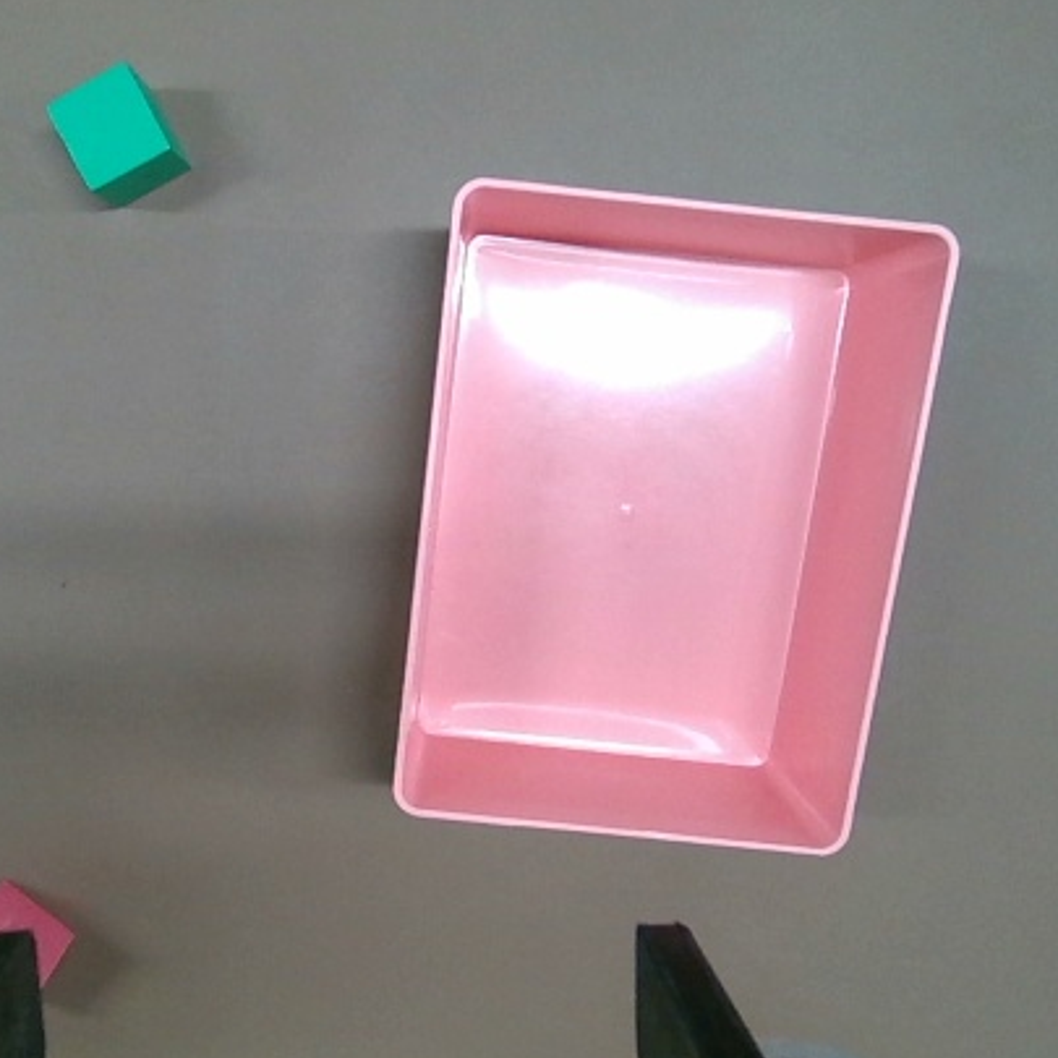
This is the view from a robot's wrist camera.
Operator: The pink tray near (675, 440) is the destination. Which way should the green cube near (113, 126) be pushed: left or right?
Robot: right
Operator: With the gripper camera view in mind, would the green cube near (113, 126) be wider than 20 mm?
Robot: yes
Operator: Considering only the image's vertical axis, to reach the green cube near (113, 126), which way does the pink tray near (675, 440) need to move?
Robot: up
